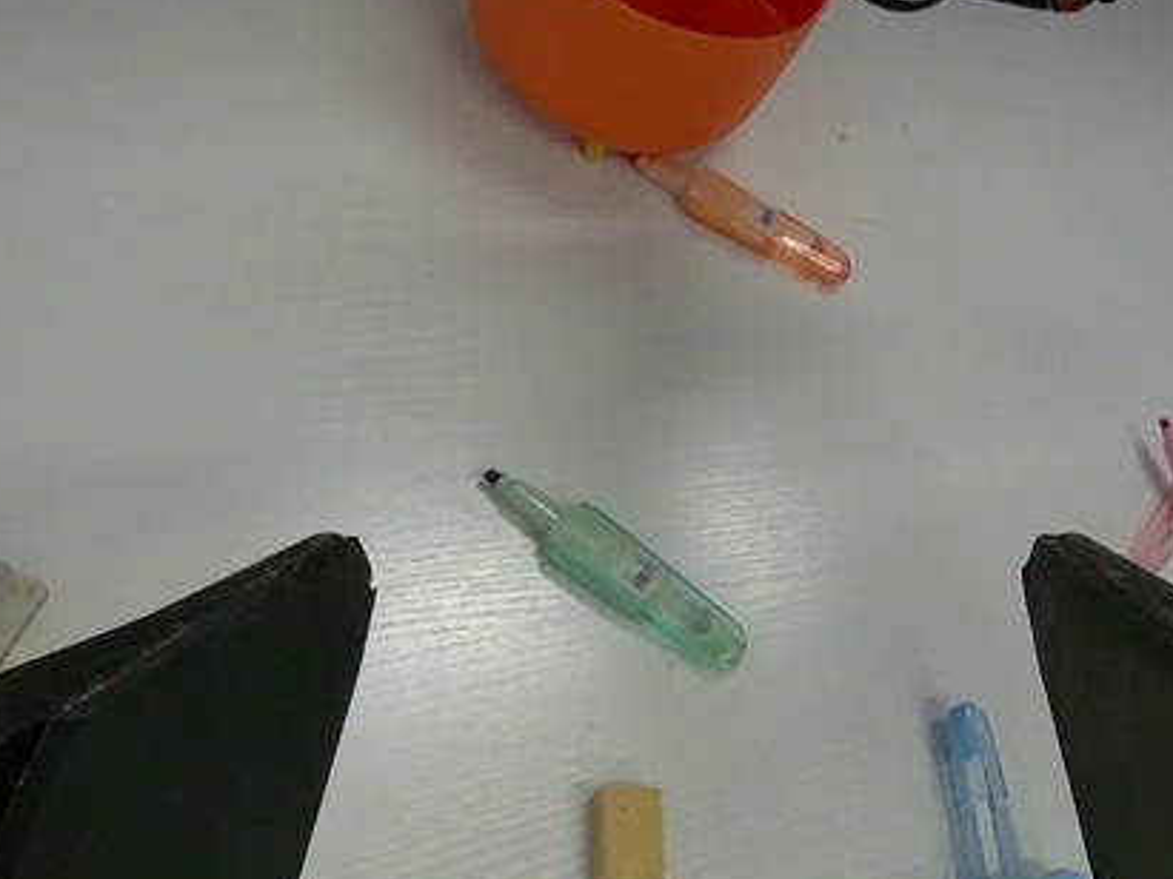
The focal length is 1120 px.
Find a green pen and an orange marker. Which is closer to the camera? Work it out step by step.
Green pen: pixel (620, 580), depth ≈ 40.5 cm
Orange marker: pixel (746, 218), depth ≈ 50.6 cm
Comparison: 40.5 < 50.6
Closer to the camera: green pen
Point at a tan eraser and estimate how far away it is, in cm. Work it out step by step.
Location: (626, 834)
Edge pixels: (589, 839), (663, 839)
Apparent size = 663 − 589 = 74 px
Real size ≈ 2.5 cm
Distance = focal length × real size ÷ apparent size = 1120 × 2.5 ÷ 74 = 37.8 cm
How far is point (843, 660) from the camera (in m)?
0.45
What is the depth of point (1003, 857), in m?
0.43
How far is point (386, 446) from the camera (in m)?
0.40
